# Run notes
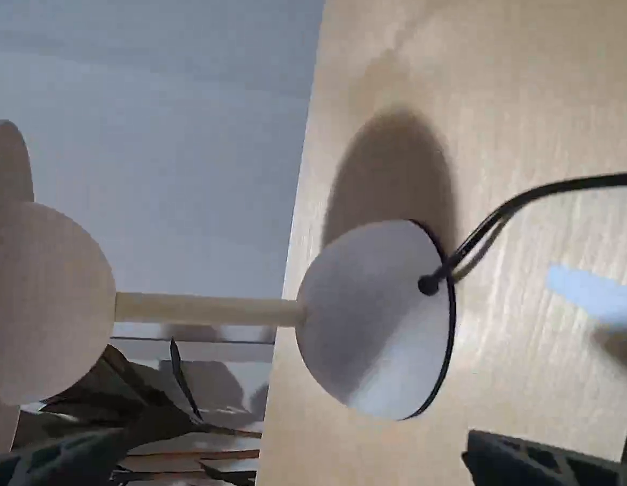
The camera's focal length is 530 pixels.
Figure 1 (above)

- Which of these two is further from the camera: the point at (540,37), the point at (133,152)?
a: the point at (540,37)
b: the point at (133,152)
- b: the point at (133,152)
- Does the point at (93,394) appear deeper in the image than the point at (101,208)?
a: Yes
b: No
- b: No
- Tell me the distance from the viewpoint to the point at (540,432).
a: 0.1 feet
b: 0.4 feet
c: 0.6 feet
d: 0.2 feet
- c: 0.6 feet
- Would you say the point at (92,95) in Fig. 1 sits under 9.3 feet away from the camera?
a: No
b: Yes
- b: Yes
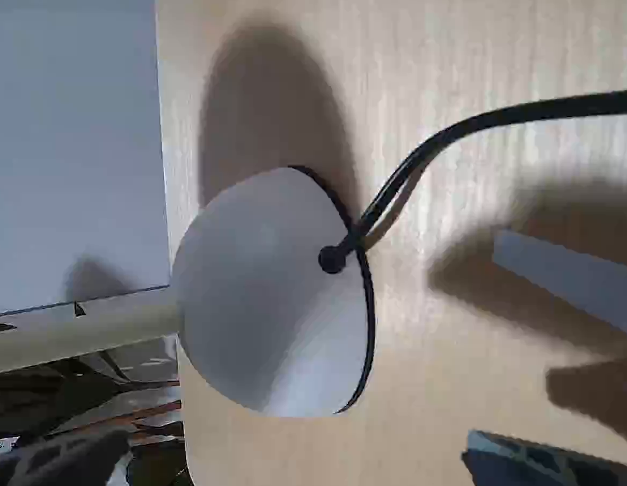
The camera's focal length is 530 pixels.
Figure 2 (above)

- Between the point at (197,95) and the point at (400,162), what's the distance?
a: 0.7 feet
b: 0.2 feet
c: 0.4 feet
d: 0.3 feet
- a: 0.7 feet
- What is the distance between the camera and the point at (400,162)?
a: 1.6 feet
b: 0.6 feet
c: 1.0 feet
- b: 0.6 feet
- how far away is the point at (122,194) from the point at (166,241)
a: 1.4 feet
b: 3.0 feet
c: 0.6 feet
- c: 0.6 feet
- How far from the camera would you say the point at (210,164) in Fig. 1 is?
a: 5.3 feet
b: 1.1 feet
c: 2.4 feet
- a: 5.3 feet
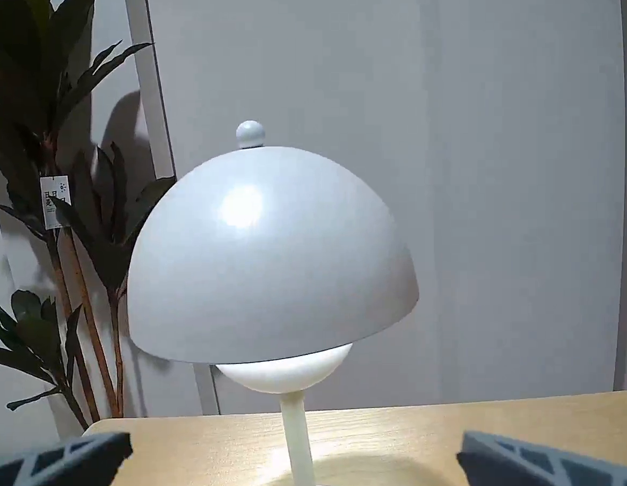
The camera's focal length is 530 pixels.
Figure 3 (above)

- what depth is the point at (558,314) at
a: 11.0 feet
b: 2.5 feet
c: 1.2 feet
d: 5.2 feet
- d: 5.2 feet
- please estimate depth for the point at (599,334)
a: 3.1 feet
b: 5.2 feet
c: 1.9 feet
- b: 5.2 feet
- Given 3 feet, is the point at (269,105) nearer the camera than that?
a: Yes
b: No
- b: No
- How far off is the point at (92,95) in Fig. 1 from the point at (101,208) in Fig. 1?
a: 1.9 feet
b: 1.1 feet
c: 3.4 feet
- b: 1.1 feet
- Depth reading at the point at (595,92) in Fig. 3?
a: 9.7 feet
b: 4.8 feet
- b: 4.8 feet
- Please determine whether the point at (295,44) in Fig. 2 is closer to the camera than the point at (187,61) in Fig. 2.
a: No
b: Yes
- b: Yes
